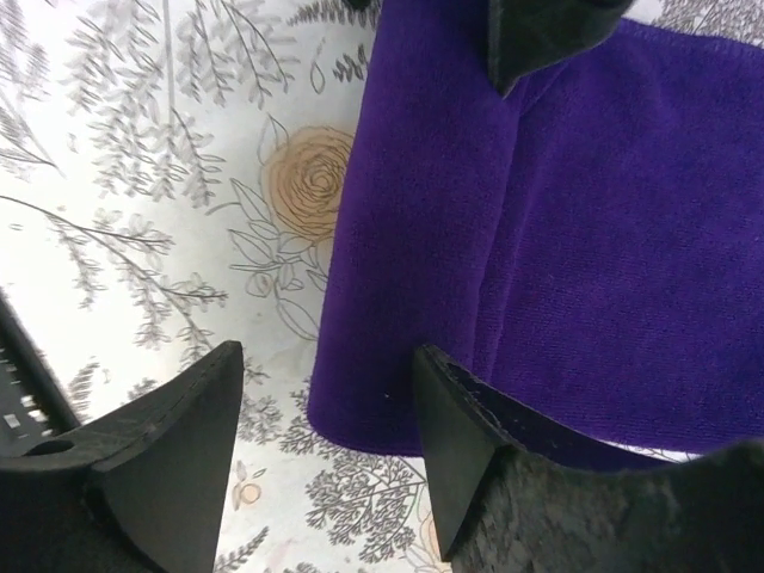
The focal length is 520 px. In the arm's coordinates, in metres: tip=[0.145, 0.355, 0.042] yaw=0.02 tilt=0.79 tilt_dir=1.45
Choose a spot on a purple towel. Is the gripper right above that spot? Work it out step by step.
Purple towel: pixel (575, 217)
Where the gripper would land: (324, 348)
Gap right in the image ≈ 0.095 m
Gap up in the image ≈ 0.040 m
Image right, in the arm's axes = (cos(yaw), sin(yaw)) = (cos(0.02), sin(0.02)) = (1.000, 0.020)
Image up, in the arm's axes = (-sin(yaw), cos(yaw)) = (-0.020, 1.000)
Move = gap right · image right + gap up · image up = 0.095 · (1.000, 0.020) + 0.040 · (-0.020, 1.000) = (0.094, 0.042) m
Target = tip + move = (0.145, 0.355) + (0.094, 0.042) = (0.239, 0.397) m
Distance to move = √(0.094² + 0.042²) = 0.103 m
Lined up (within 0.02 m)? 0.103 ≥ 0.02, so no
